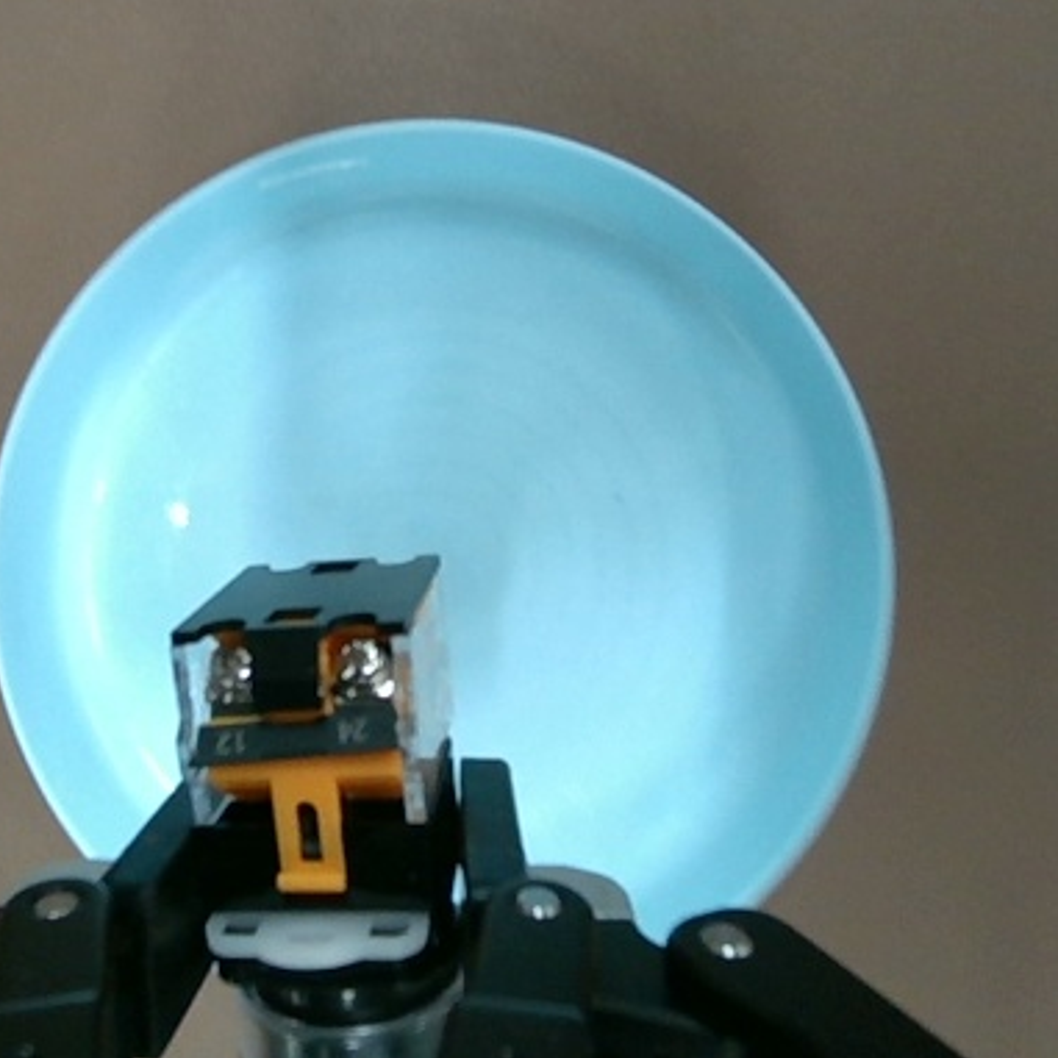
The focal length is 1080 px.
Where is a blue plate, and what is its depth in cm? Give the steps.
Pixel: (467, 340)
Edges: (5, 449), (893, 574)
Span in pixels = sqrt((893 - 5)^2 + (574 - 449)^2) = 897 px
Real span: about 18.4 cm
Depth = focal length * real span / span in pixels = 1080 * 18.4 / 897 = 22.2 cm
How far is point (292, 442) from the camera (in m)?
0.237
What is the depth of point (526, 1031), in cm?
9.0
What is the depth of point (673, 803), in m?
0.232
